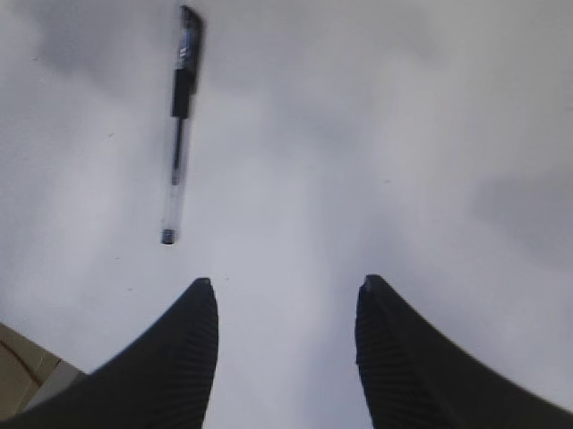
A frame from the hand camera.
- what depth is the spot at <213, 357> at
- approx. 113 mm
- Give me the depth of the spot at <414, 96>.
- approx. 264 mm
- Along the viewing direction, how far away is the spot at <531, 145>?
- approx. 261 mm
